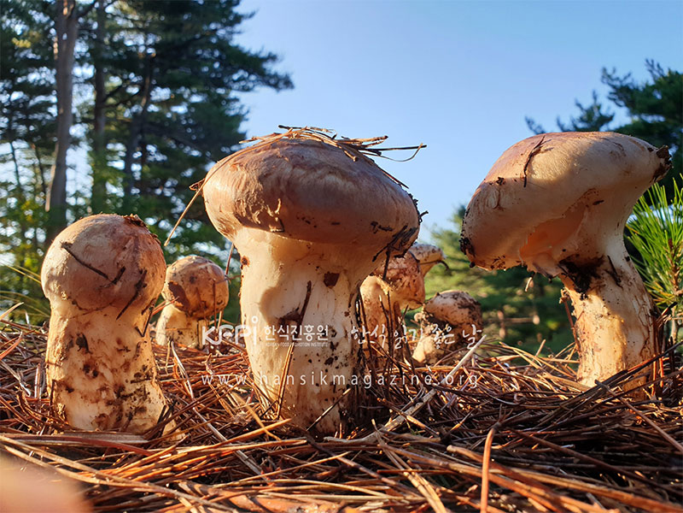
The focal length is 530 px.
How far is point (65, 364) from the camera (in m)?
0.200
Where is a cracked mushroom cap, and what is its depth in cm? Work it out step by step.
Pixel: (309, 196)
Opposite edges: (205, 180), (417, 211)
Span in pixels = sqrt((417 - 205)^2 + (211 - 180)^2) = 214 px
Physical span ≈ 7.8 cm
Depth = focal length * physical span / span in pixels = 530 * 7.8 / 214 = 19.3 cm
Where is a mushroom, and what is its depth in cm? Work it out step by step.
Pixel: (306, 265)
Opposite edges: (300, 132), (311, 427)
Span in pixels = sqrt((311 - 300)^2 + (427 - 132)^2) = 295 px
Physical span ≈ 11.3 cm
Depth = focal length * physical span / span in pixels = 530 * 11.3 / 295 = 20.3 cm
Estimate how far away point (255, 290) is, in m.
0.211
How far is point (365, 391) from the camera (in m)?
0.219
